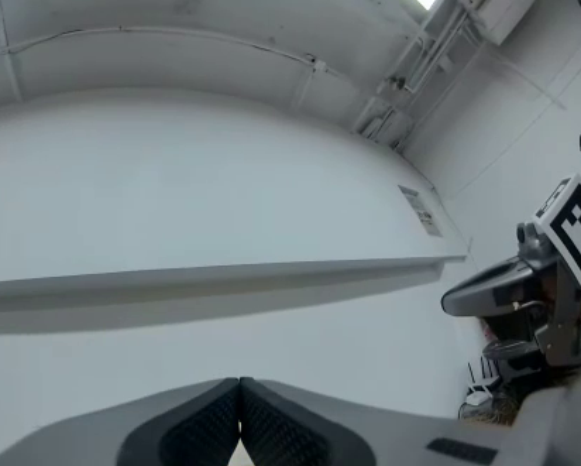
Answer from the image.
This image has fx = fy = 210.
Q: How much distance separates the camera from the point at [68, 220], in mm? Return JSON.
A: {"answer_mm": 531}
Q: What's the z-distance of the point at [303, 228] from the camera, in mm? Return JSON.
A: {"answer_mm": 1051}
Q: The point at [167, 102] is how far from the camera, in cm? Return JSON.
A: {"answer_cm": 129.7}
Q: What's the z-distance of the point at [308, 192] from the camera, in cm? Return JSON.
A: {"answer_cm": 125.3}
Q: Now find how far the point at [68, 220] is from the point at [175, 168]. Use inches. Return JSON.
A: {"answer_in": 21.0}
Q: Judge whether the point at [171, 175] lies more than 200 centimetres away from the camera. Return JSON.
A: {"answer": false}
